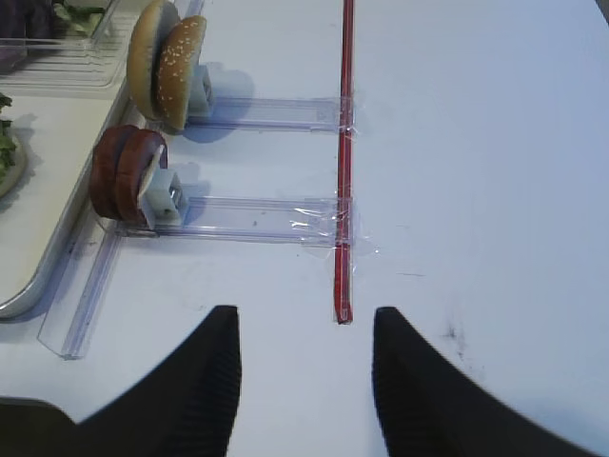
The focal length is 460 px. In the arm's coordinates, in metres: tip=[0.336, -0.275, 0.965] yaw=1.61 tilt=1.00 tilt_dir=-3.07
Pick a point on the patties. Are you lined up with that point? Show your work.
Patties: at (128, 175)
Going straight down, the gripper lands at: (321, 453)
Gap right in the image ≈ -0.117 m
Gap up in the image ≈ 0.150 m
Image right, in the arm's axes = (cos(yaw), sin(yaw)) = (cos(1.61), sin(1.61)) = (-0.039, 0.999)
Image up, in the arm's axes = (-sin(yaw), cos(yaw)) = (-0.999, -0.039)
Move = gap right × image right + gap up × image up = -0.117 × (-0.039, 0.999) + 0.150 × (-0.999, -0.039) = (-0.145, -0.123) m
Target = tip + move = (0.336, -0.275) + (-0.145, -0.123) = (0.191, -0.398) m
Length of the move = √((-0.145)² + (-0.123)²) = 0.190 m
Lined up (within 0.02 m)? 0.190 ≥ 0.02, so no
